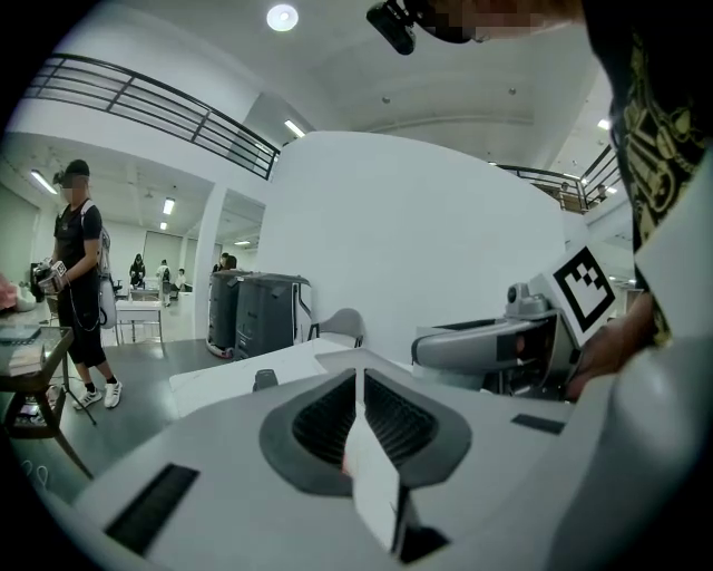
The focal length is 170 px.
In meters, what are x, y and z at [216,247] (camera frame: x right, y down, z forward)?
(-5.844, -1.635, 5.757)

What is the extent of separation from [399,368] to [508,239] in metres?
1.458

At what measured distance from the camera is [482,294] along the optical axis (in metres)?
1.225

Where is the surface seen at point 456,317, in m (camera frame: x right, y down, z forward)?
(0.859, 0.270, 1.315)

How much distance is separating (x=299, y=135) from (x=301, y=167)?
133.95 inches

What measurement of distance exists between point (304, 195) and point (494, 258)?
2419mm

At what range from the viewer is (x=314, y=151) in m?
2.219

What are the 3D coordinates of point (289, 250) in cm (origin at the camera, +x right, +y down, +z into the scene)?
(-95.3, -50.5, 225.7)

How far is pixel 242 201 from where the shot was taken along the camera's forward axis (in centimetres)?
249.0

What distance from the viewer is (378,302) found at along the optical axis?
1.634 meters

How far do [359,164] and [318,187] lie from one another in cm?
64.6

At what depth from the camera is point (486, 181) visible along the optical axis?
1203 millimetres

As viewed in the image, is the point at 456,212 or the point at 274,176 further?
the point at 274,176

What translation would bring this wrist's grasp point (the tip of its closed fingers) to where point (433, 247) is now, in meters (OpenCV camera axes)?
(0.693, -0.408, 1.317)

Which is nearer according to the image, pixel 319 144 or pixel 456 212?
pixel 456 212

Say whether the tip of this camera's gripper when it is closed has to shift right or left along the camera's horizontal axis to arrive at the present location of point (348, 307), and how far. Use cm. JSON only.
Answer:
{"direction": "left", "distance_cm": 9.7}

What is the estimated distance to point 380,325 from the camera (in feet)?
5.279

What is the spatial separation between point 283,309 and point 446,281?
1466mm

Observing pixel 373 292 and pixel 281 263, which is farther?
pixel 281 263

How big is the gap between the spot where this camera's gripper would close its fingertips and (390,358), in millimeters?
1610

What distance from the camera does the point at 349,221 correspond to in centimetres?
183.5

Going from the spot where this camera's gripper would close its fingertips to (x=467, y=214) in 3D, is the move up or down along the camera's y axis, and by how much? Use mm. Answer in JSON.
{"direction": "up", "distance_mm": 700}

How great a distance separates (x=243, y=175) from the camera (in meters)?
2.186

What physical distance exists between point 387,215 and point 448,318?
1152 millimetres

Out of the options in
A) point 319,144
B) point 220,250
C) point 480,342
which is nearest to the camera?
point 480,342

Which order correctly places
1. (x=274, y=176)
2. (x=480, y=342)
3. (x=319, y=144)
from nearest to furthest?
1. (x=480, y=342)
2. (x=319, y=144)
3. (x=274, y=176)

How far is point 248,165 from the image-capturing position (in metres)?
2.456
